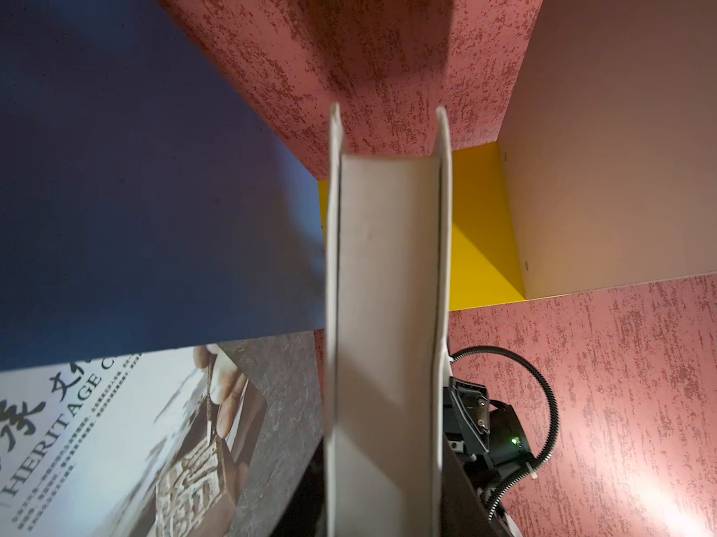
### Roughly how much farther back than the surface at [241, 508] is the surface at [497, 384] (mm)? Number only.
272

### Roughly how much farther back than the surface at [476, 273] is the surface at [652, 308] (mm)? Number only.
238

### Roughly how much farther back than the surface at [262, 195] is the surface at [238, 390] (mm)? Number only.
75

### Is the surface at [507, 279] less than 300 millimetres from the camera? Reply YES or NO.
NO

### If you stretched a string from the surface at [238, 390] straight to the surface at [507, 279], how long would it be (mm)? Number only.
347

